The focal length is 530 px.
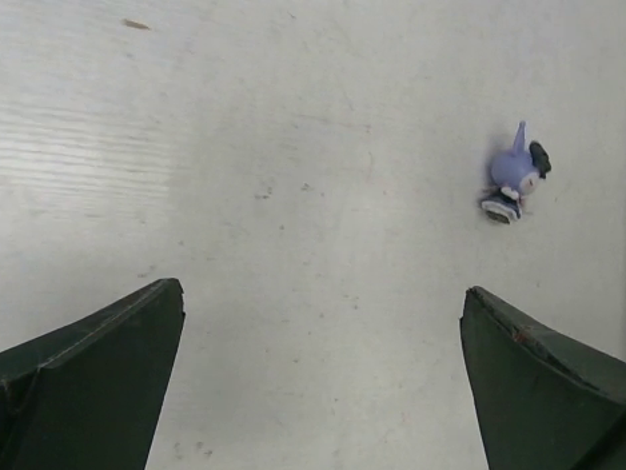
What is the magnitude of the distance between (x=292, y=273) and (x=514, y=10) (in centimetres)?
25.9

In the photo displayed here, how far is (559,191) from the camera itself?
0.40 meters

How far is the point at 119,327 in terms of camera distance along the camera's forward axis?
0.11 meters

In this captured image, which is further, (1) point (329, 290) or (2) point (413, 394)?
(2) point (413, 394)

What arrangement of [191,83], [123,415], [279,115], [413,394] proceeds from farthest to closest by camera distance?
1. [413,394]
2. [279,115]
3. [191,83]
4. [123,415]

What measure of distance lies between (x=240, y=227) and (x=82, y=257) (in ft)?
0.28

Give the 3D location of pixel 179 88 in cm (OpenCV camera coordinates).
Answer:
(-7.2, -8.0, 28.9)

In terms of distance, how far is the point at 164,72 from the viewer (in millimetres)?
286

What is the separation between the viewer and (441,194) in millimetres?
359

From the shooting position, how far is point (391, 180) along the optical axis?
1.125 feet

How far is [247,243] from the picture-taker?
0.31 metres

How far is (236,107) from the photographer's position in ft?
0.99

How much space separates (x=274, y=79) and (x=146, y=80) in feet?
0.24

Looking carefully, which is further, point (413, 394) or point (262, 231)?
point (413, 394)

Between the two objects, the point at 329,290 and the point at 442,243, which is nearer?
the point at 329,290

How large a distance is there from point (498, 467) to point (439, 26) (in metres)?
0.32

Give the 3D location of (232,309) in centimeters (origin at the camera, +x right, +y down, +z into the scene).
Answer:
(-4.5, 4.2, 30.3)

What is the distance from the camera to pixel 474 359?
131 millimetres

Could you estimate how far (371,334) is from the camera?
1.112 feet

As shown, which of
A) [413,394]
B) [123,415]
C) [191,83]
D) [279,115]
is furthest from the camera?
[413,394]

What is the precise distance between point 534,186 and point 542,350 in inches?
11.56

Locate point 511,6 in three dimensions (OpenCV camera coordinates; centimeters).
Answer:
(14.8, -17.0, 38.2)

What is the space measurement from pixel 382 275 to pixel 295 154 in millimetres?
97
